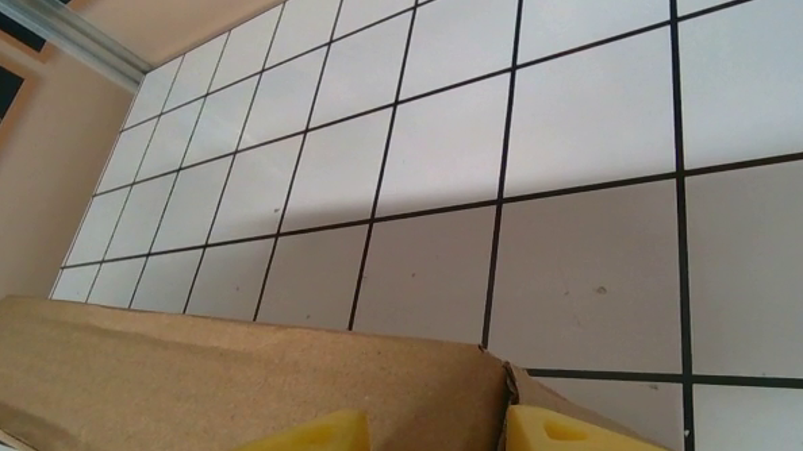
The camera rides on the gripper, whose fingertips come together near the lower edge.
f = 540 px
Prompt: From the tips of the fingers, how far forward along the approach axis is the cardboard located at x=116, y=396 (centimetres)?
Response: Something like 5.9 centimeters.

Prompt: In this wrist-cam shot, is the cardboard located at x=116, y=396 right of the fingers?
Response: no

